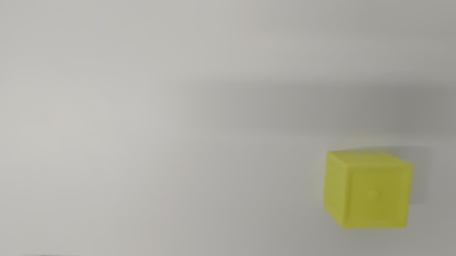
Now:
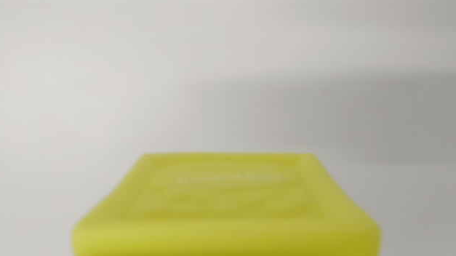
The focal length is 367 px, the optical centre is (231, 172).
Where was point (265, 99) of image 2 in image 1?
[383, 143]
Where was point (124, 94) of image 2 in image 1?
[278, 140]
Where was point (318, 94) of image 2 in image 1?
[422, 140]
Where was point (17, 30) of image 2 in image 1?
[207, 94]
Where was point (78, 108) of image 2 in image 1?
[243, 150]
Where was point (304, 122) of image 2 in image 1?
[411, 159]
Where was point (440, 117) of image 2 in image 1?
out of view
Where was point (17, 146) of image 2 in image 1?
[194, 178]
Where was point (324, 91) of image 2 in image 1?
[426, 137]
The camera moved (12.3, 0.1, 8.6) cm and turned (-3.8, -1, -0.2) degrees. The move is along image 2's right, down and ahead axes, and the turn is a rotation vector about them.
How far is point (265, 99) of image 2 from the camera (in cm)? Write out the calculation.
Match in image 1: (383, 143)
Lens distortion: small
Corrected for the turn = (383, 143) rotated by (3.8, 1, 0.2) degrees = (392, 119)
Shift in x = 392 - 265 = 127 px
Pixels from centre = 392 - 231 = 161 px
Depth = (focal length * move right - pixels from centre * move ahead) / shift = (367 * 12.3 - 161 * 8.6) / 127 = (4514.1 - 1384.6) / 127 = 3129.5 / 127 = 24.6 cm
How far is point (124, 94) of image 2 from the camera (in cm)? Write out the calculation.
Match in image 1: (278, 140)
Lens distortion: small
Corrected for the turn = (278, 140) rotated by (3.8, 1, 0.2) degrees = (285, 115)
Shift in x = 285 - 124 = 161 px
Pixels from centre = 285 - 231 = 54 px
Depth = (focal length * move right - pixels from centre * move ahead) / shift = (367 * 12.3 - 54 * 8.6) / 161 = (4514.1 - 464.4) / 161 = 4049.7 / 161 = 25.2 cm
